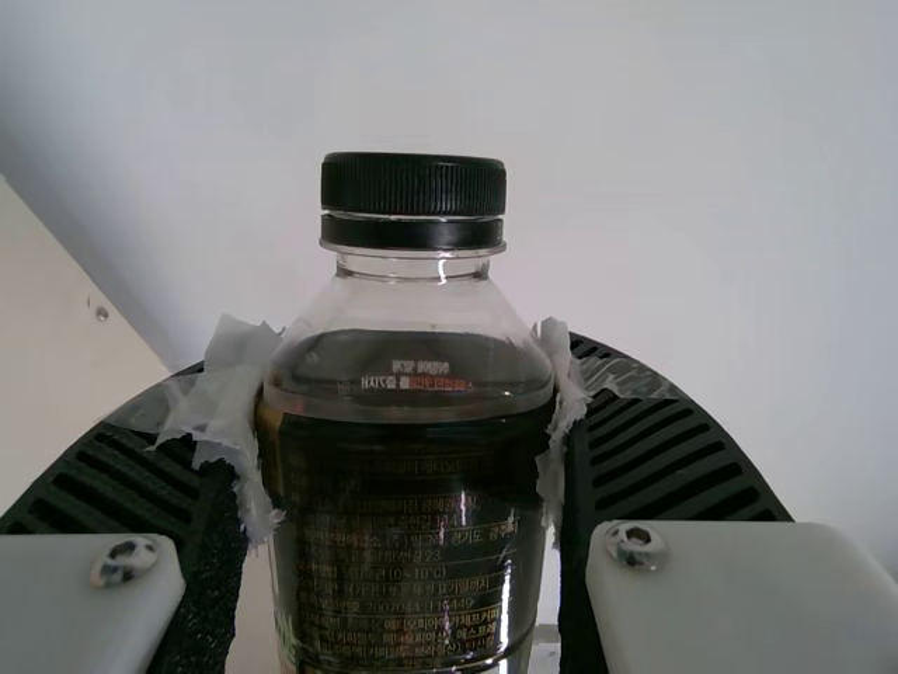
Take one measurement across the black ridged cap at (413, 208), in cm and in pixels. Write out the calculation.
True size: about 1.6 cm
Edges: (413, 155), (413, 249)
Apparent size = 249 - 155 = 94 px
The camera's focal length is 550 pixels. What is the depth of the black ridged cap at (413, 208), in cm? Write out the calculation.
Distance = focal length * true size / apparent size = 550 * 1.6 / 94 = 9.4 cm
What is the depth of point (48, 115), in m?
0.437
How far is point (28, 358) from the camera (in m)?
0.475
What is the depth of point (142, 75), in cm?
41.0
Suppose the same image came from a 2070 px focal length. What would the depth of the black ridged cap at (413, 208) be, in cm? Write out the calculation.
Distance = focal length * true size / apparent size = 2070 * 1.6 / 94 = 35.2 cm
